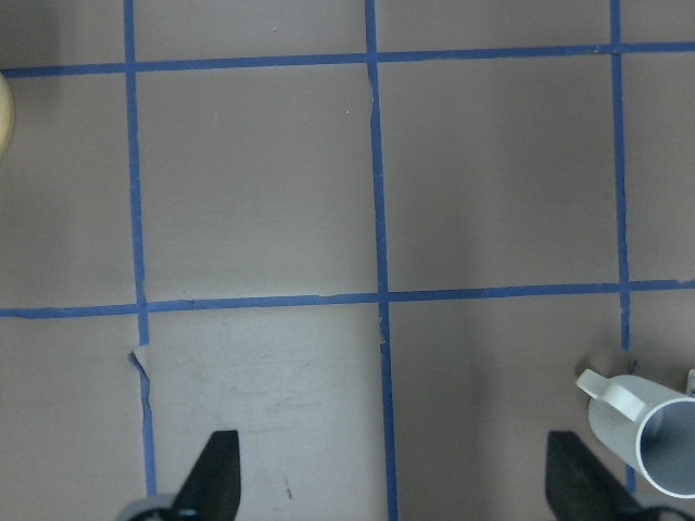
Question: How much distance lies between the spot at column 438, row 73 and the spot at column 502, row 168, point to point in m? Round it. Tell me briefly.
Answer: I get 0.11 m.

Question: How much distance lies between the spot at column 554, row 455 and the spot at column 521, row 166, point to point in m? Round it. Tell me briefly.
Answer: I get 0.40 m.

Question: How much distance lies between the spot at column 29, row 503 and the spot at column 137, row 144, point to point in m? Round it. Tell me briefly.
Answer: I get 0.37 m.

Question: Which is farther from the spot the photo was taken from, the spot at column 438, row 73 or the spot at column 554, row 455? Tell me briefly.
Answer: The farther one is the spot at column 438, row 73.

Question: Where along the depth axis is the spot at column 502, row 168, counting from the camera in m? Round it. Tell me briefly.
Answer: Its depth is about 0.50 m.

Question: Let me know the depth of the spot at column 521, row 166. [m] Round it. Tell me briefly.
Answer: 0.50 m.

